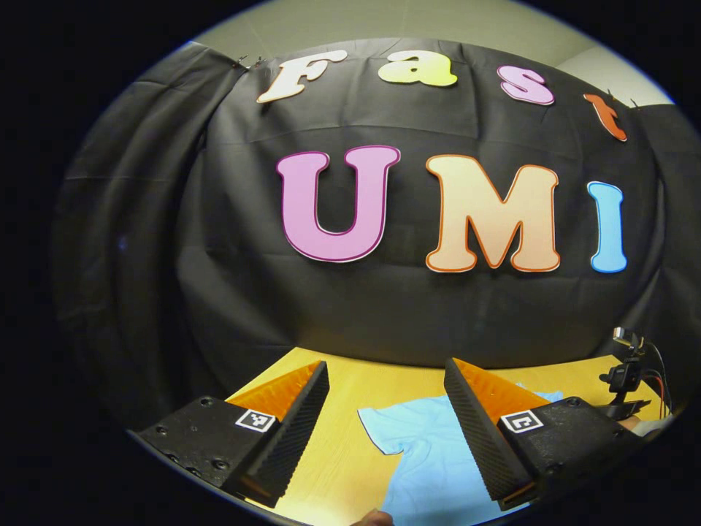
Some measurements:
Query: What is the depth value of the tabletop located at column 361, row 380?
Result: That's 50.6 cm.
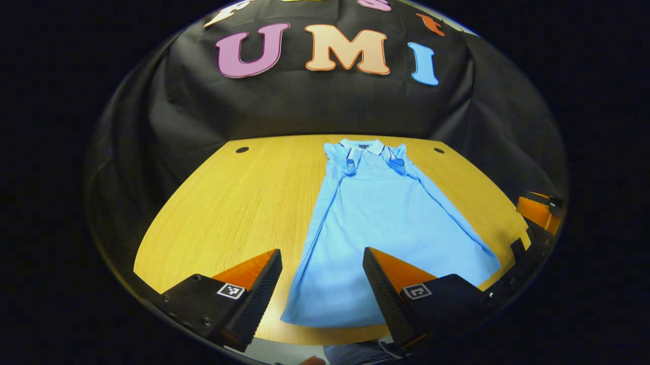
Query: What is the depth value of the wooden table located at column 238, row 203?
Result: That's 32.5 cm.
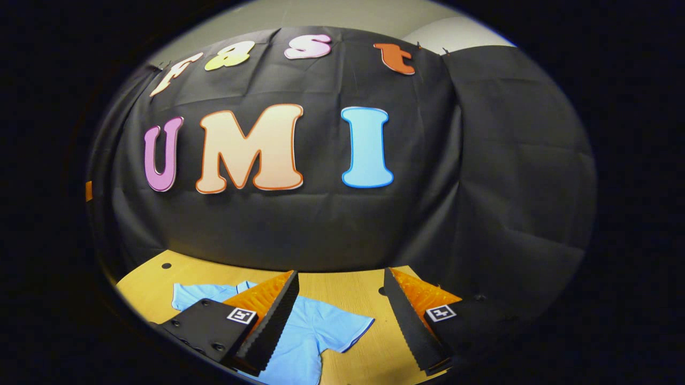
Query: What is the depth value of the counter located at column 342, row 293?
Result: That's 44.0 cm.
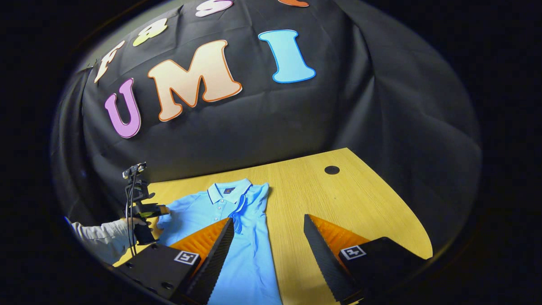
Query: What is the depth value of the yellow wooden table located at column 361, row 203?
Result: That's 31.7 cm.
